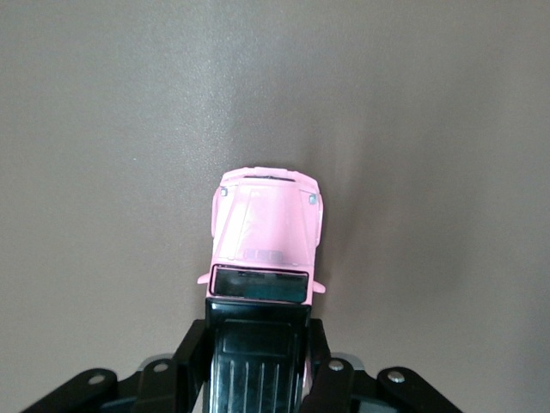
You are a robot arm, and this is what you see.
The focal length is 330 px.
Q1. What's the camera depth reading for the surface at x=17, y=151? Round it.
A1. ~7 inches

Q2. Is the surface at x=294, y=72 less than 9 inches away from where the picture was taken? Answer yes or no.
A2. yes

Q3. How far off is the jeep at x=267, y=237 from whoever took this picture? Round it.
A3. ~5 inches

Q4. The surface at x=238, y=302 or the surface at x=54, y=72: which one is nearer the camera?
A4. the surface at x=238, y=302

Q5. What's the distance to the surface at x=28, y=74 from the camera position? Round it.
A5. ~6 inches

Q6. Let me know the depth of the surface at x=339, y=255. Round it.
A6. ~7 inches

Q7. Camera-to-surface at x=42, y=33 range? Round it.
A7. ~6 inches

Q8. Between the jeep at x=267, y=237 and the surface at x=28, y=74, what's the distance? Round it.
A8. ~6 inches

